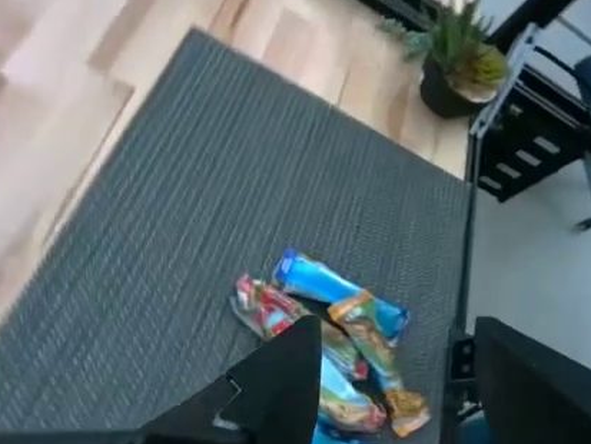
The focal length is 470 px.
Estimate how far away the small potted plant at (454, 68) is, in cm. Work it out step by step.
Physical size ≈ 11.5 cm
Edge pixels: (434, 23), (475, 113)
Apparent size = √((475 − 434)² + (113 − 23)²) = 99 px
Distance from the camera = focal length × physical size / apparent size = 470 × 11.5 / 99 = 54.6 cm
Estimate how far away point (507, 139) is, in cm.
73.2
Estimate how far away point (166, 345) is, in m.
0.348
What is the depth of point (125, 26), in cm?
42.2
